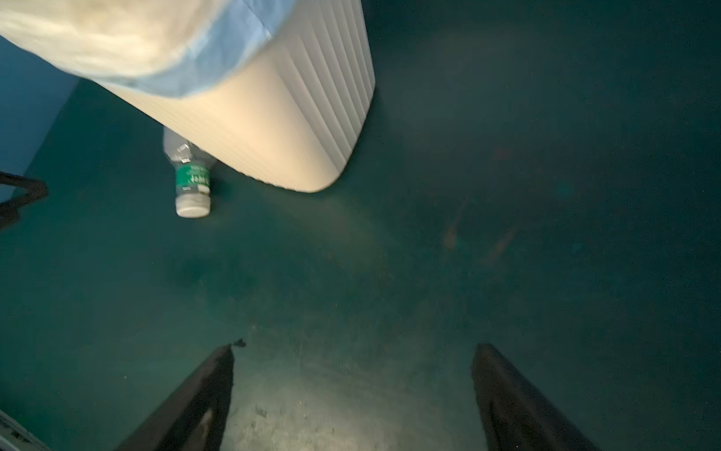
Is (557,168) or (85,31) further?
(557,168)

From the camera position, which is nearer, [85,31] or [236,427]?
[85,31]

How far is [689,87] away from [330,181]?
379mm

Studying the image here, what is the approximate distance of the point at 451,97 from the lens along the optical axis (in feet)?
1.179

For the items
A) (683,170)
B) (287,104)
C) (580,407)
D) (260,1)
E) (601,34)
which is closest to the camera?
(260,1)

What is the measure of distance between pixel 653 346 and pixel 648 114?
0.683 ft

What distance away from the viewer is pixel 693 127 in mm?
291

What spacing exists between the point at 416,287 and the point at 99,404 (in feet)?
1.329

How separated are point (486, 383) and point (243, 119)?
0.201 meters

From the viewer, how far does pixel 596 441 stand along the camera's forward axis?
25.8 centimetres

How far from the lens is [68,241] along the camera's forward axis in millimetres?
455

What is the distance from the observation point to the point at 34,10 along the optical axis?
0.106 meters

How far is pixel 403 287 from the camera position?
31.9 cm

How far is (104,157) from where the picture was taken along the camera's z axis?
48.8cm

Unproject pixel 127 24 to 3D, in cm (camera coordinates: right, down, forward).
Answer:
(-10.2, -8.2, 11.7)

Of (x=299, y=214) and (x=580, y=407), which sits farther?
(x=299, y=214)

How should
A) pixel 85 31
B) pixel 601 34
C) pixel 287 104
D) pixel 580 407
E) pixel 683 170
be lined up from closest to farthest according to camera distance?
1. pixel 85 31
2. pixel 287 104
3. pixel 580 407
4. pixel 683 170
5. pixel 601 34

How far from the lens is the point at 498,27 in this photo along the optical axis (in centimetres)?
36.8

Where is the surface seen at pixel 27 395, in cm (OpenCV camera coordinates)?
(-44.3, 21.0, 39.9)

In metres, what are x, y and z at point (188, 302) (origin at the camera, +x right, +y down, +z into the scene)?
(-0.217, 0.089, 0.375)

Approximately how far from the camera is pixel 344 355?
31.7 centimetres

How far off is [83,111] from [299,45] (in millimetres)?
611

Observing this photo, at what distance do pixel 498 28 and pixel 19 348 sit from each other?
2.566 feet
